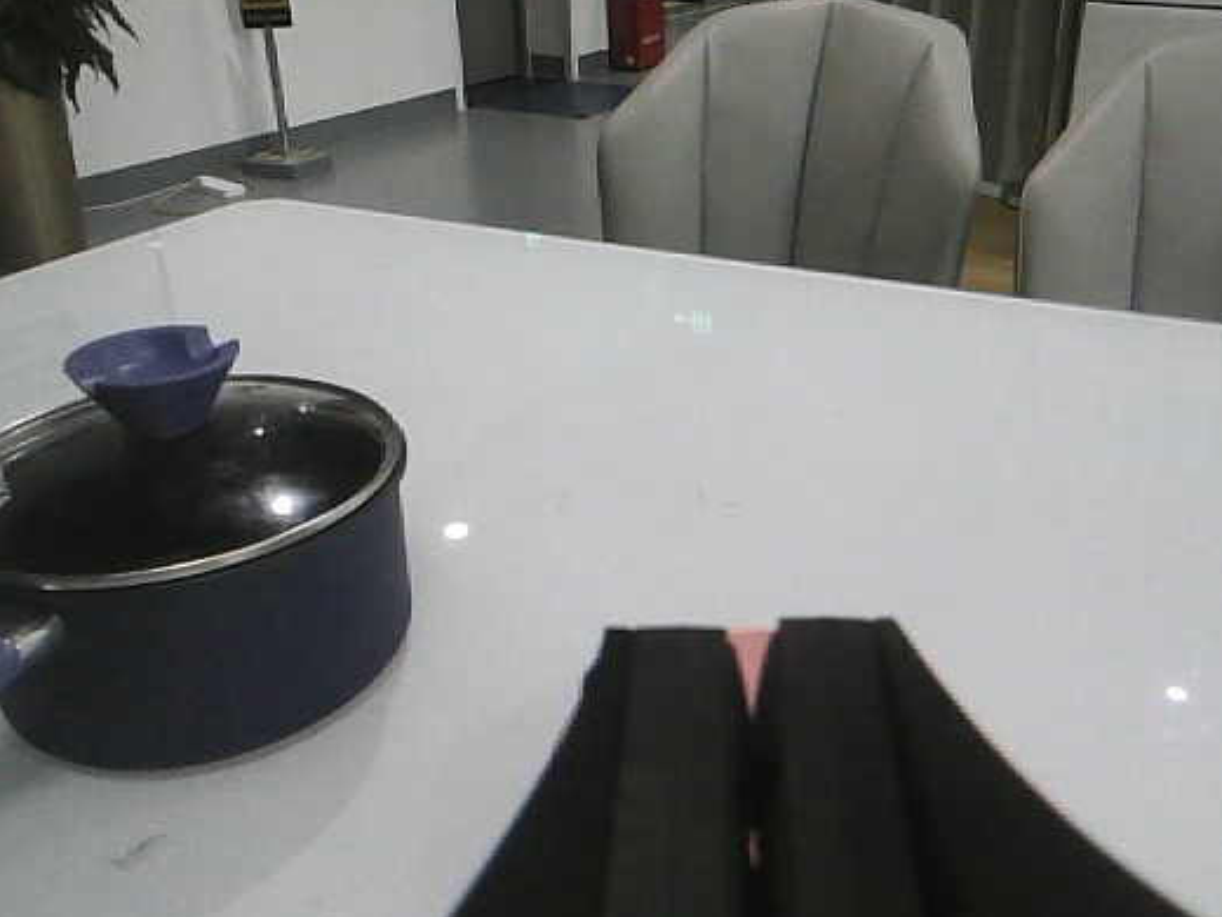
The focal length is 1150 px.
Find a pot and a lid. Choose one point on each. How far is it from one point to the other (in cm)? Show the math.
Pot: at (196, 588), depth ≈ 39.5 cm
Lid: at (97, 506), depth ≈ 43.2 cm
Difference across the image ≈ 5.8 cm
Depth difference = 43.2 - 39.5 = 3.7 cm
Distance = √(difference across the image² + depth difference²) = √(5.8² + 3.7²) = 6.9 cm
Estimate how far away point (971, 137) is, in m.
1.30
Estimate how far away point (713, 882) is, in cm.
7.6
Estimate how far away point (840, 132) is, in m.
1.43
